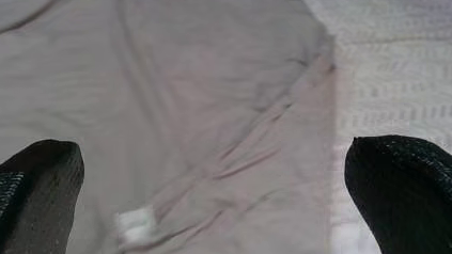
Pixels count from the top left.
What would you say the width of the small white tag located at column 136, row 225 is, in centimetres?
Around 3.8 centimetres across.

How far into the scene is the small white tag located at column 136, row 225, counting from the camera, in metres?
I'd say 0.429 metres.

